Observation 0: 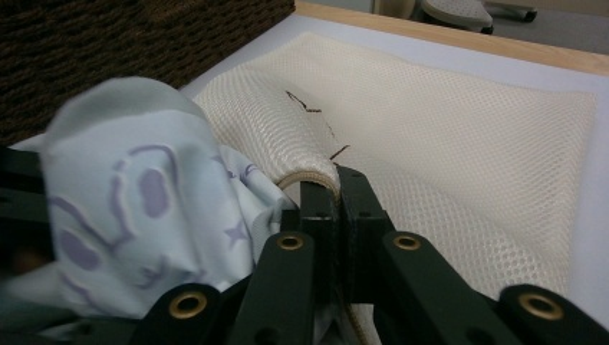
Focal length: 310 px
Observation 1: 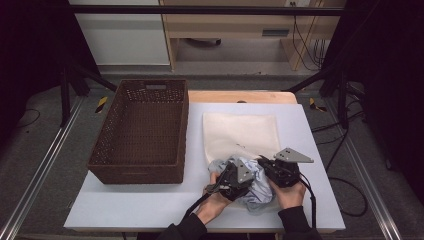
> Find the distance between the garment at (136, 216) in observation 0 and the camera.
75 millimetres.
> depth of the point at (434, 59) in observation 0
330 millimetres.
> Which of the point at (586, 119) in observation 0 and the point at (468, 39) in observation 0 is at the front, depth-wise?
The point at (586, 119) in observation 0.
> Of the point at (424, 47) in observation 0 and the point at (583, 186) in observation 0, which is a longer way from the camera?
The point at (424, 47) in observation 0.
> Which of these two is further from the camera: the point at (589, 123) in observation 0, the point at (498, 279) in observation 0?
The point at (589, 123) in observation 0.
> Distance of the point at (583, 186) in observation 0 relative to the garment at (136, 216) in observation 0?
259 millimetres.
